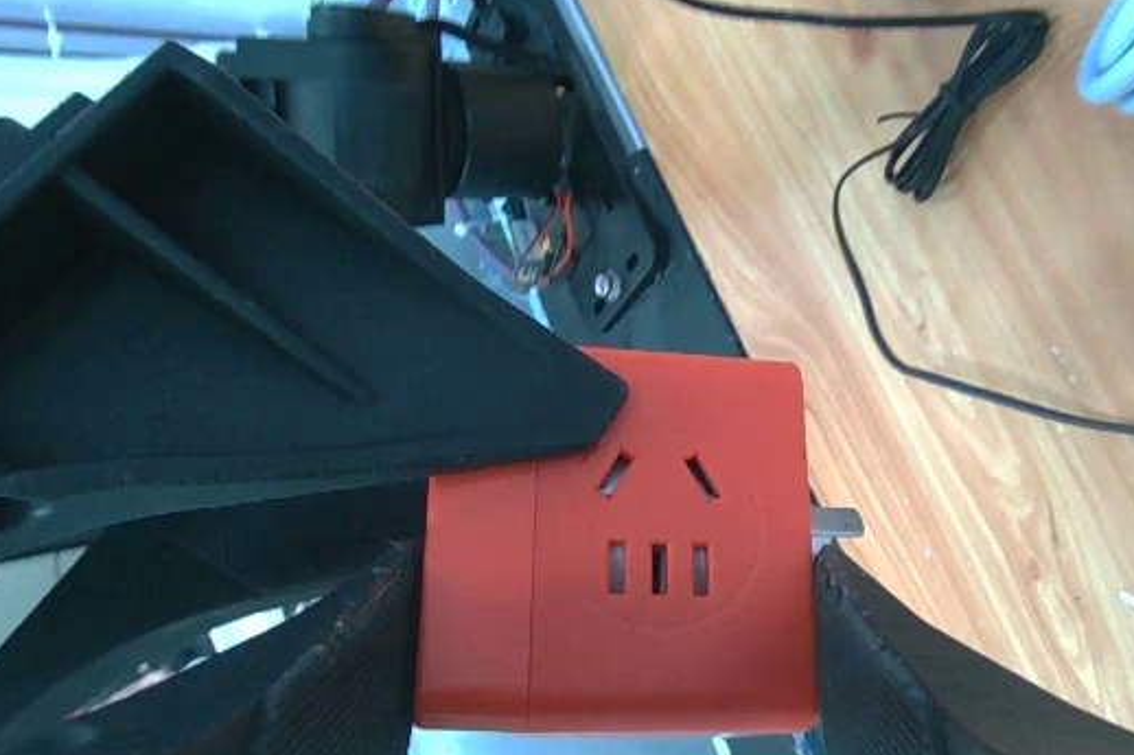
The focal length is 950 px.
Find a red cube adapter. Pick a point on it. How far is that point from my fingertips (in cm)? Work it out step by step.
Where the fingertips would meet: pixel (623, 560), depth ≈ 14.9 cm
Red cube adapter: pixel (620, 618), depth ≈ 13.3 cm
Ahead = object depth - fingertip depth = 13.3 - 14.9 = -1.6 cm
Right of the fingertips ≈ 0.0 cm
Down from the fingertips ≈ 0.6 cm
Total distance = √(ahead² + right² + down²) = √((-1.6)² + 0.0² + 0.6²) = 1.7 cm
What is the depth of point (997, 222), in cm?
29.0
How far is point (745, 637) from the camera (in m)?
0.134
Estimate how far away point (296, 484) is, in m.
0.127
